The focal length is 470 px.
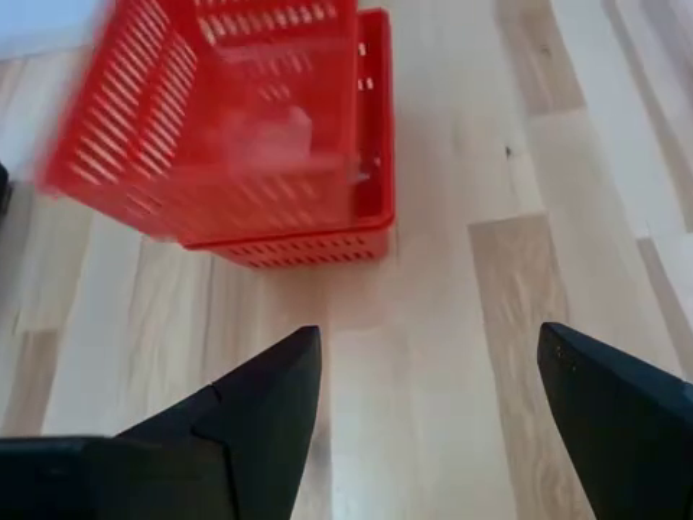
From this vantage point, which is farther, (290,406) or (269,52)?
(269,52)

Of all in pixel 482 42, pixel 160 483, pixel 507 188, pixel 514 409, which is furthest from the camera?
pixel 482 42

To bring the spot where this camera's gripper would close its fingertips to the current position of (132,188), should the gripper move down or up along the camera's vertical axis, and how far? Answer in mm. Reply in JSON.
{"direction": "up", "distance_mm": 51}

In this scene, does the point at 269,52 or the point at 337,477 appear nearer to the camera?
the point at 337,477

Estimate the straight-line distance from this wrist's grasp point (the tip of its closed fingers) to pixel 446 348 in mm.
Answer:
150

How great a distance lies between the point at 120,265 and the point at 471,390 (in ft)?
0.81

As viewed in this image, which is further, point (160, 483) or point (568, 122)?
point (568, 122)

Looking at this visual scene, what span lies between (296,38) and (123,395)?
0.24 meters

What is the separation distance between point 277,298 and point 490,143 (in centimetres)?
17.0

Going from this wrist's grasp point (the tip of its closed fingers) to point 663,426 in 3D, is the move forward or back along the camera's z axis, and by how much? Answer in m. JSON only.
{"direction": "back", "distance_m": 0.047}

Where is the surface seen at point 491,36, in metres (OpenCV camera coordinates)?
(0.110, -0.169, 0.346)

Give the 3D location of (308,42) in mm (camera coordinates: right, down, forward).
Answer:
(-24, -140, 305)

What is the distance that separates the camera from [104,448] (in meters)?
0.04

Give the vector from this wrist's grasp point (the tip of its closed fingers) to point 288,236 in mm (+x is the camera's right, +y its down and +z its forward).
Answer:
(-48, -32, 130)

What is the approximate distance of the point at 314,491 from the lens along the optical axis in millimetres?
238

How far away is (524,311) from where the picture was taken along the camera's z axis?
250mm

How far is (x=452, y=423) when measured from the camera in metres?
0.23

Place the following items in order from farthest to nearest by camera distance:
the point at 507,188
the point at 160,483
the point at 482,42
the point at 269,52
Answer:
1. the point at 482,42
2. the point at 269,52
3. the point at 507,188
4. the point at 160,483

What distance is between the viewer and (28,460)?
0.04 m

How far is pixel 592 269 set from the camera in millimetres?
250

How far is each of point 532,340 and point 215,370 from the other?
0.18 metres

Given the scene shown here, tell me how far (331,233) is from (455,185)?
0.10m

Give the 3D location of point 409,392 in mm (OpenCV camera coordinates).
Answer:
(34, 71, 247)

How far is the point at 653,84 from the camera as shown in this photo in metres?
0.29

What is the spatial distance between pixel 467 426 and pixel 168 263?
0.713 ft

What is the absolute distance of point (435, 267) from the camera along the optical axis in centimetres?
27.4

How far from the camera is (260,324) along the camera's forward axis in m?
0.29
